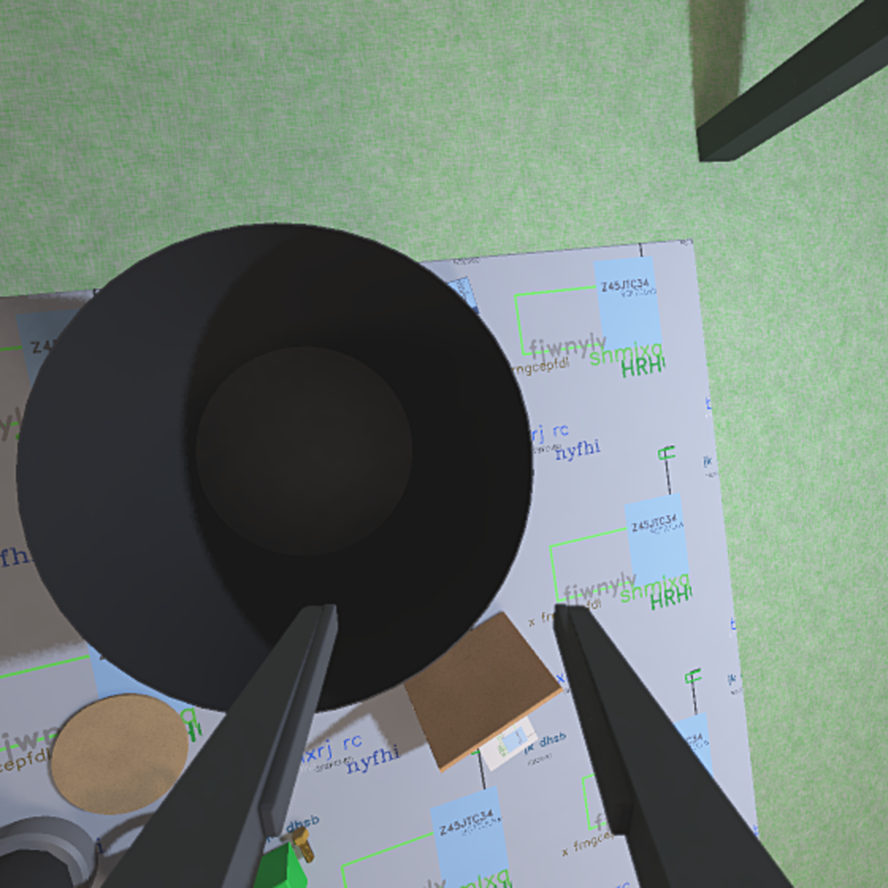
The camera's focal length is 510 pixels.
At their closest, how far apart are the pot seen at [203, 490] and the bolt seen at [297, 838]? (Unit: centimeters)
22.9 cm
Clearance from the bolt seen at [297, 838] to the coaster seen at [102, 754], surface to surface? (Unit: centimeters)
11.1 cm
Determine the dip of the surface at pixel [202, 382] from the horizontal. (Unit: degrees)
72°
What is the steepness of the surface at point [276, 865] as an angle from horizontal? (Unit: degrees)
90°
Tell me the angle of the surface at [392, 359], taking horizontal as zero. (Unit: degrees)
74°
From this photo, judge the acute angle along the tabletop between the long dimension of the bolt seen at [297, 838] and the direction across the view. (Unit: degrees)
70°
